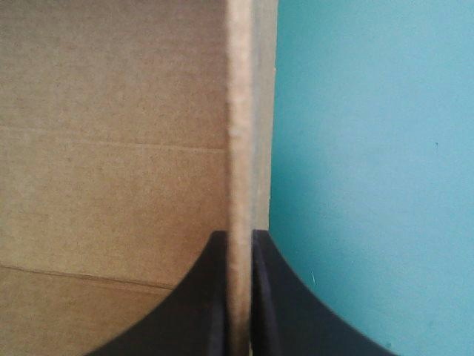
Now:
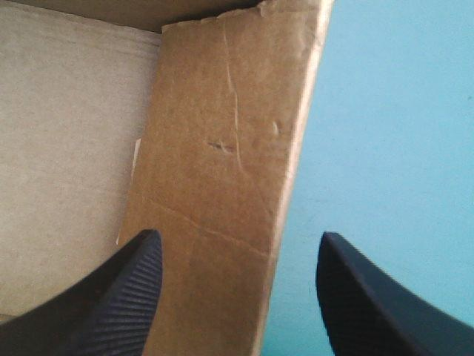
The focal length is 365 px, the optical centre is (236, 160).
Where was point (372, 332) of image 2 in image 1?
on the gripper
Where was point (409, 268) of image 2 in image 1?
[393, 267]
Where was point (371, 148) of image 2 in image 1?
[360, 176]
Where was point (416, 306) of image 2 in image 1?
on the gripper
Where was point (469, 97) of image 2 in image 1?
[437, 142]
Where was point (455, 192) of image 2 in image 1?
[429, 211]
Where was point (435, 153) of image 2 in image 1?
[410, 181]
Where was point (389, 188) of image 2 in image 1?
[374, 205]
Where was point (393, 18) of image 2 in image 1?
[374, 91]
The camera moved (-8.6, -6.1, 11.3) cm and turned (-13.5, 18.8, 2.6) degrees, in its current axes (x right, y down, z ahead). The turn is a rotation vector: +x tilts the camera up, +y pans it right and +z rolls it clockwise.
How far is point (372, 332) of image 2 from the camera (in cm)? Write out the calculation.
Match in image 1: it moves with the camera, so can't triangulate
Depth by eye: about 7.9 cm
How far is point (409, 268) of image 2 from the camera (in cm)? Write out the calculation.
Match in image 1: (393, 267)
Lens distortion: small
Corrected for the turn = (393, 267) rotated by (13.5, -18.8, -2.6) degrees = (263, 169)
Parallax in x = 263 - 409 = -146 px
Pixels from centre = 263 - 236 = 27 px
Depth = (focal length * move right - pixels from centre * move ahead) / parallax = (365 * (-8.6) - 27 * 11.3) / (-146) = (-3139 - 305.1) / (-146) = -3444.1 / (-146) = 23.6 cm
